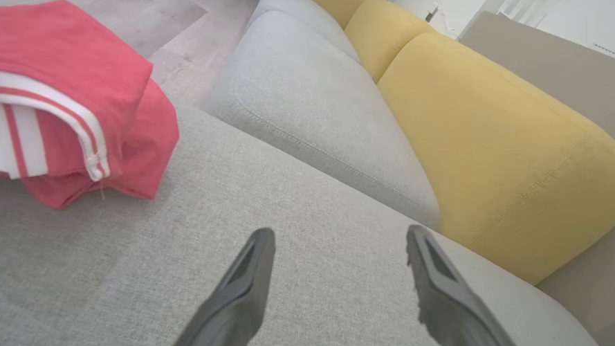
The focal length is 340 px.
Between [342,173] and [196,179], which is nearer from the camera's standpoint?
[196,179]

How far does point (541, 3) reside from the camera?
67.08 inches

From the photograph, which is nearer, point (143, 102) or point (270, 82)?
point (143, 102)

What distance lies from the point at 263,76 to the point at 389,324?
57.8cm

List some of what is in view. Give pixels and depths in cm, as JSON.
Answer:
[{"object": "garment", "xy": [19, 97], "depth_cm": 17.3}]

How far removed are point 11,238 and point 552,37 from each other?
5.095 ft

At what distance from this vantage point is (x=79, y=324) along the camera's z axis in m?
0.182

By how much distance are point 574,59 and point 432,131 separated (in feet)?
1.808

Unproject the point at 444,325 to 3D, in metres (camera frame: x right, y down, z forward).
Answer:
(0.032, 0.036, 0.073)

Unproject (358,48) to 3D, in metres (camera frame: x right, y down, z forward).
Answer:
(0.314, -0.748, 2.105)

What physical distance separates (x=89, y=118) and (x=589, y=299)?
3.225ft

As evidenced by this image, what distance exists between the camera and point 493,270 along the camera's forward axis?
551 millimetres

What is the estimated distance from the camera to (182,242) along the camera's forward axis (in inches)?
10.02

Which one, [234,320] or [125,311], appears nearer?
[234,320]

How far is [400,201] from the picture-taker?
2.327 feet

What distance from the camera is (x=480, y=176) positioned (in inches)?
30.68

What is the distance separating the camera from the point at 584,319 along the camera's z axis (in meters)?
0.688

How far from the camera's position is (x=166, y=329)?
20.0 cm
